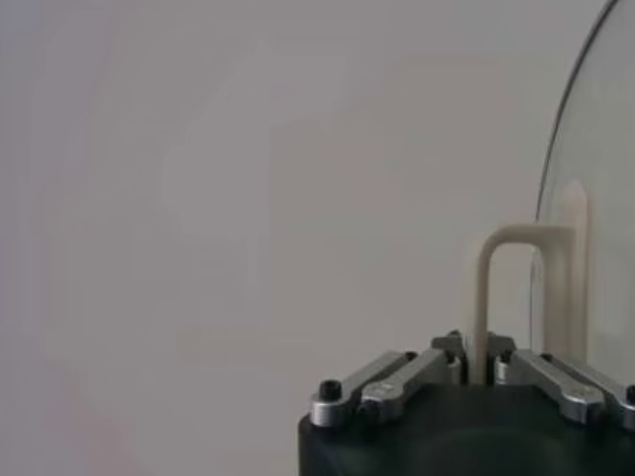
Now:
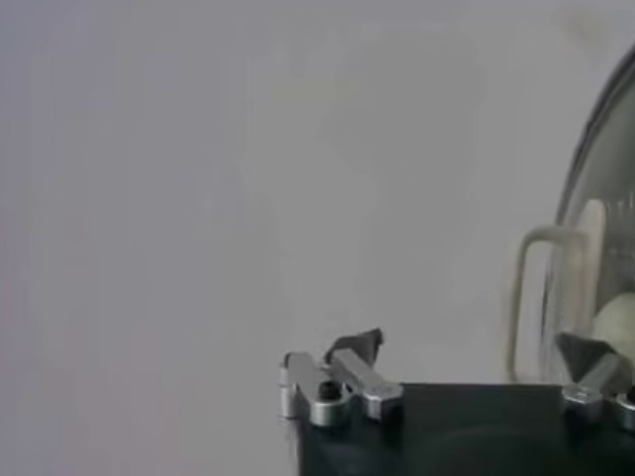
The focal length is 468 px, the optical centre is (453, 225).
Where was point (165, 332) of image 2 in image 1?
[212, 60]
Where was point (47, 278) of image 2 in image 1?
[90, 22]
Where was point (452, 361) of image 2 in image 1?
[508, 52]
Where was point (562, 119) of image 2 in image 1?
out of view
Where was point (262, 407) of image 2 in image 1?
[320, 122]
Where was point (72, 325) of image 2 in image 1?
[124, 66]
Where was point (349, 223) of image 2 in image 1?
out of view
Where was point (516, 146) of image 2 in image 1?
out of view
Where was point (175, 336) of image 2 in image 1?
[222, 63]
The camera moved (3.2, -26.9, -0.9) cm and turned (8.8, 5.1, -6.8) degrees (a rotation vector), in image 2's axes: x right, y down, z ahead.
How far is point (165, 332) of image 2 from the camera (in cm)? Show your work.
In image 1: (212, 60)
Lens distortion: small
With the camera's turn undone = (212, 60) rotated by (-8.8, -5.1, 6.8) degrees = (187, 102)
Shift in y = 102 - 332 = -230 px
Pixels from centre = 102 - 225 = -123 px
Depth = (focal length × move down - pixels from centre × move ahead) / shift = (468 × (-26.9) - (-123) × (-0.9)) / (-230) = (-12589.2 - 110.7) / (-230) = -12699.9 / (-230) = 55.2 cm
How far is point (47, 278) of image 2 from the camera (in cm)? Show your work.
In image 1: (90, 22)
Lens distortion: small
With the camera's turn undone = (90, 22) rotated by (-8.8, -5.1, 6.8) degrees = (68, 48)
Shift in y = 48 - 278 = -230 px
Pixels from centre = 48 - 225 = -177 px
Depth = (focal length × move down - pixels from centre × move ahead) / shift = (468 × (-26.9) - (-177) × (-0.9)) / (-230) = (-12589.2 - 159.3) / (-230) = -12748.5 / (-230) = 55.4 cm
